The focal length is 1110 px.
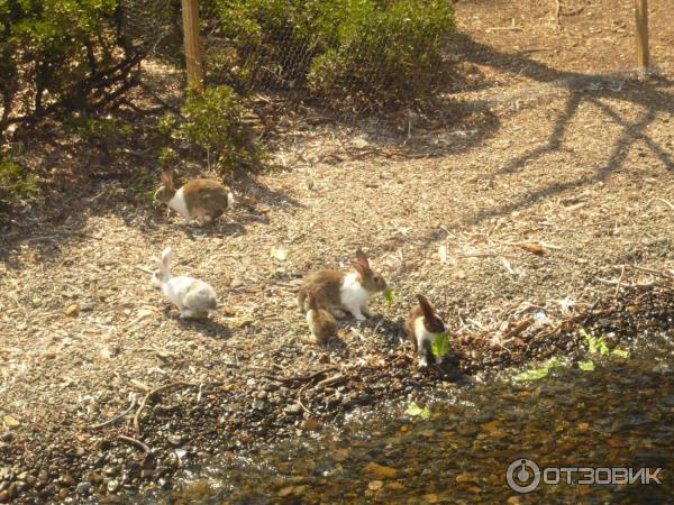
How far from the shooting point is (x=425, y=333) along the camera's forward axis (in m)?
7.04

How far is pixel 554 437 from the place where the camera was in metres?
6.50

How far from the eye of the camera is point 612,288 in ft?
26.1

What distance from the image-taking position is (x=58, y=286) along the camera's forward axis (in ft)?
25.6

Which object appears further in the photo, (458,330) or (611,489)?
(458,330)

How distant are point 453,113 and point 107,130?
135 inches

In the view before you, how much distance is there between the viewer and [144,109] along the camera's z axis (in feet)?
33.2

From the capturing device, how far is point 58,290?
7762 mm

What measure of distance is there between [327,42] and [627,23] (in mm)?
4292

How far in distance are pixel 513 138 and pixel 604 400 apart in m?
3.86

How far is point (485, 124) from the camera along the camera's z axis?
1059 cm

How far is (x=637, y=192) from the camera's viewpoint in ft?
30.0

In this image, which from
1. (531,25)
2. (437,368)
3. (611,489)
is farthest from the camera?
(531,25)

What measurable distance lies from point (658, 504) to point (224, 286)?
340 cm

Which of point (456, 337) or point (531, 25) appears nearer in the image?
point (456, 337)

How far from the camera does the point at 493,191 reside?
30.2 ft

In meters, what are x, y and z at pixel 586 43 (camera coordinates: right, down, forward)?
(2.81, -2.35, 12.49)

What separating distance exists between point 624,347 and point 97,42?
201 inches

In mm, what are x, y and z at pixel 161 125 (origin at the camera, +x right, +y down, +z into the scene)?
(-1502, -1089, 9500)

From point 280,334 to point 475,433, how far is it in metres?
1.52

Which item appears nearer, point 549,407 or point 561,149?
point 549,407

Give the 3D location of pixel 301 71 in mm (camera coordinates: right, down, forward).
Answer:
(-339, -1736, 10641)

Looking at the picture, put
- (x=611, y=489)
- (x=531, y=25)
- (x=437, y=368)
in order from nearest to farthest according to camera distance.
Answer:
(x=611, y=489) → (x=437, y=368) → (x=531, y=25)
